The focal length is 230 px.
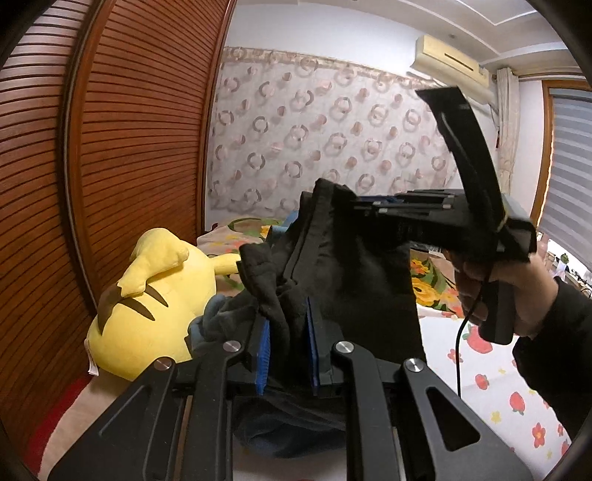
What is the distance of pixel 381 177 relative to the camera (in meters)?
1.800

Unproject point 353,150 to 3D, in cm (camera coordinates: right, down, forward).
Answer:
(51.9, -81.9, 173.0)

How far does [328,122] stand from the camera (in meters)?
1.643

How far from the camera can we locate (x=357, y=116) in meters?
1.596

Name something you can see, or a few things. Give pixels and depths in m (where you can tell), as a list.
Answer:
- black soft-fabric pants [355,281]
- yellow plush toy [148,296]: 0.358 m

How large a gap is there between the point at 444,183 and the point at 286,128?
59.62 inches

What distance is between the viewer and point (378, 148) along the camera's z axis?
1702mm

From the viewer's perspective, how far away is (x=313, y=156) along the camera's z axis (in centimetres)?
177.3

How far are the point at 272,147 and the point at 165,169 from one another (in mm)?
1251

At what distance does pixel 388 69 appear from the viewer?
1.363m

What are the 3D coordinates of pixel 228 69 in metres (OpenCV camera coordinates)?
(-0.530, -1.527, 1.456)

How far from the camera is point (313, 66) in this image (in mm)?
1427

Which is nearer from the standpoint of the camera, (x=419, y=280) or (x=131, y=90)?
(x=131, y=90)

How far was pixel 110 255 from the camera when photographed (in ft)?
1.535

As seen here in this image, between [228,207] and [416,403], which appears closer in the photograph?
[416,403]

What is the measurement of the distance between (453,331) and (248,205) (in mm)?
1874

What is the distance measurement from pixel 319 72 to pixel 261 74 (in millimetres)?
476

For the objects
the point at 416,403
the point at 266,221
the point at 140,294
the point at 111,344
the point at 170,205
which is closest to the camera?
the point at 416,403
